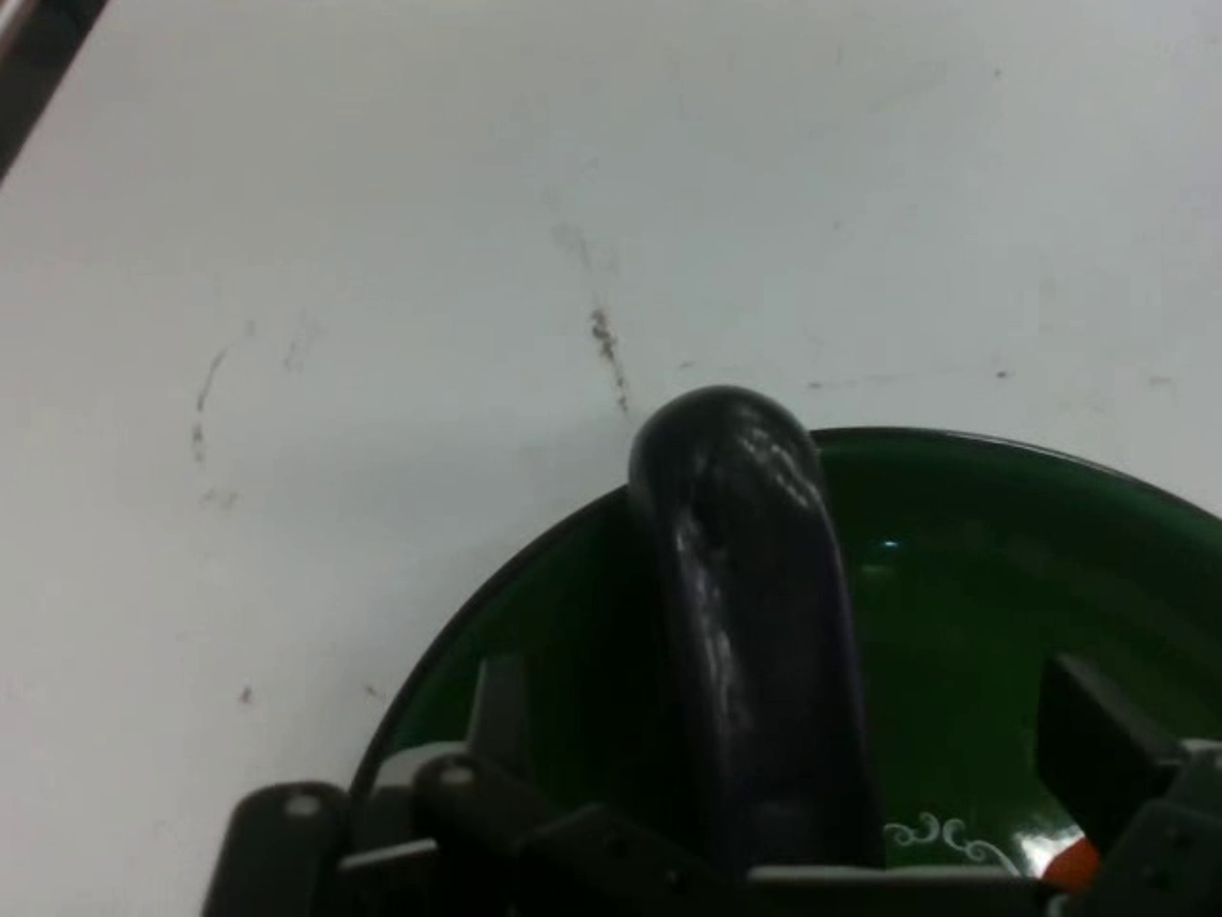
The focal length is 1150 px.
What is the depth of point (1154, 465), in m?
0.288
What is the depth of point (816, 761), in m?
0.208
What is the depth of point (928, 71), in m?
0.376
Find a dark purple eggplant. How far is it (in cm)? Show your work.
Pixel: (749, 631)
Opposite edges: (675, 650), (850, 611)
Apparent size = √((850 − 675)² + (650 − 611)²) = 179 px
True size ≈ 3.4 cm
Distance from the camera = focal length × true size ÷ apparent size = 1150 × 3.4 ÷ 179 = 21.8 cm
